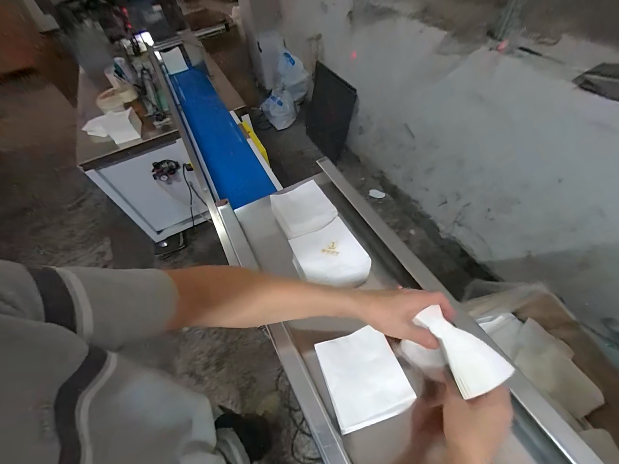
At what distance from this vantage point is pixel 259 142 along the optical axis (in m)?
1.303

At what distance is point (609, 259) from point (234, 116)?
5.070 feet

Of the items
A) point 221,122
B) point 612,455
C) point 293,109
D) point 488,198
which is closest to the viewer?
point 612,455

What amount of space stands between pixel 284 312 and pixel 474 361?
25.6cm

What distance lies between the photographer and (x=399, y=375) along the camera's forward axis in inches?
15.49

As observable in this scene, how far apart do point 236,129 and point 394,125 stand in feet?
3.157

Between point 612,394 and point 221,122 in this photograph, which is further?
point 221,122

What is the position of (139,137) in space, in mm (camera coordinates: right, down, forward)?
(-796, -442, 1276)

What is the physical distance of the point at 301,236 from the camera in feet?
1.821

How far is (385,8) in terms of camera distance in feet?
4.210

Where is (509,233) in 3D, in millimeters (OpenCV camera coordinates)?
(862, 6, 1175)

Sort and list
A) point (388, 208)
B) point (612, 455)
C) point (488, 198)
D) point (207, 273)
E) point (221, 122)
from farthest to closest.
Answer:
point (388, 208), point (221, 122), point (488, 198), point (612, 455), point (207, 273)

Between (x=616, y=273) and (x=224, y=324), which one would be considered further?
(x=616, y=273)

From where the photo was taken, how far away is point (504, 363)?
339 millimetres

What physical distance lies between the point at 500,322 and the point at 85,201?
175.3cm

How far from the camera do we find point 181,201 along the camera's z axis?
156.7 centimetres

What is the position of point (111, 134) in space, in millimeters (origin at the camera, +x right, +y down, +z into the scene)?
(-933, -460, 1281)

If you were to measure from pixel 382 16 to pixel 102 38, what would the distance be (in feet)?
5.341

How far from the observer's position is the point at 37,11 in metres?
1.475

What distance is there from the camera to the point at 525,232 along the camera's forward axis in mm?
1106

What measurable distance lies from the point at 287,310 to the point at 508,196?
1.179m

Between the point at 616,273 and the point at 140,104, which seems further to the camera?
the point at 140,104

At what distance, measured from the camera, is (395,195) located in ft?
5.878
